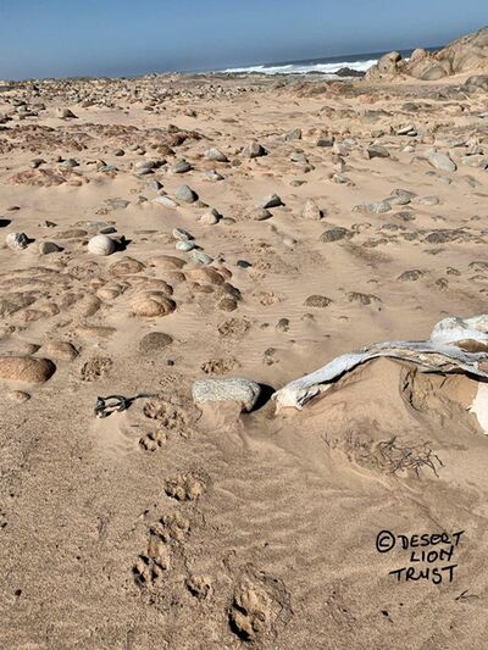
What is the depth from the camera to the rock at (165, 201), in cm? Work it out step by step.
Edges: (155, 197), (177, 205)
True size parallel to the image plane ≈ 30.9 cm
Size in the image = √((177 − 155)² + (205 − 197)²) = 23 px
Focal length ≈ 500 px
Distance = focal length × true size ÷ size in the image = 500 × 30.9 ÷ 23 = 671.7 cm
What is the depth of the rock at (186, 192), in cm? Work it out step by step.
Edges: (175, 195), (198, 195)
True size parallel to the image plane ≈ 30.7 cm
Size in the image = 198 − 175 = 23 px
Distance = focal length × true size ÷ size in the image = 500 × 30.7 ÷ 23 = 667.4 cm
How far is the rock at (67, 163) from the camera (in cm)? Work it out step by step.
Edges: (59, 167), (77, 162)
True size parallel to the image plane ≈ 30.3 cm
Size in the image = √((77 − 59)² + (167 − 162)²) = 19 px
Distance = focal length × true size ÷ size in the image = 500 × 30.3 ÷ 19 = 797.4 cm
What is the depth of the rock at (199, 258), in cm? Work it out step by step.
Edges: (189, 254), (213, 261)
True size parallel to the image plane ≈ 25.0 cm
Size in the image = √((213 − 189)² + (261 − 254)²) = 25 px
Distance = focal length × true size ÷ size in the image = 500 × 25.0 ÷ 25 = 500.0 cm
